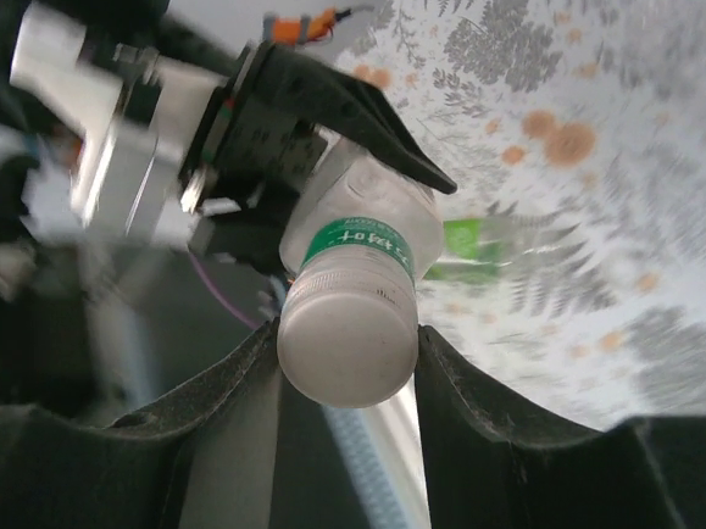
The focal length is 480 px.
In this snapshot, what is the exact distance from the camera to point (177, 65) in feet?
0.787

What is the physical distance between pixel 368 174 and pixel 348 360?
0.091m

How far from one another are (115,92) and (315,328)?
0.102 m

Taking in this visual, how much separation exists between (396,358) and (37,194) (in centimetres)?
45.8

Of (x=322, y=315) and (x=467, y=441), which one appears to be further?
(x=322, y=315)

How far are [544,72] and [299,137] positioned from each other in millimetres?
361

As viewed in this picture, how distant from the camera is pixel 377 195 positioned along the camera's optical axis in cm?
19.0

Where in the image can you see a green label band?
(360, 240)

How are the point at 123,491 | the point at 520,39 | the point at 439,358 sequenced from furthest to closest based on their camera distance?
the point at 520,39, the point at 439,358, the point at 123,491

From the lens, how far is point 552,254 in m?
0.454

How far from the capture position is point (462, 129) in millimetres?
549

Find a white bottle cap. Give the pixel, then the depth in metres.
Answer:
[345, 333], 0.127 metres

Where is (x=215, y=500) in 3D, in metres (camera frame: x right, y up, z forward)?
(-0.021, -0.036, 0.073)

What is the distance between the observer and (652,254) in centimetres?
40.3

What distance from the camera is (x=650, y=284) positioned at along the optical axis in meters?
0.399

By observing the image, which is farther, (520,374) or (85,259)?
(85,259)

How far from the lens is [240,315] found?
699 millimetres

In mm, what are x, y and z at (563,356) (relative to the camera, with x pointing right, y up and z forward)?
(190, -83, 427)

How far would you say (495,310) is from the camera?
0.477 m
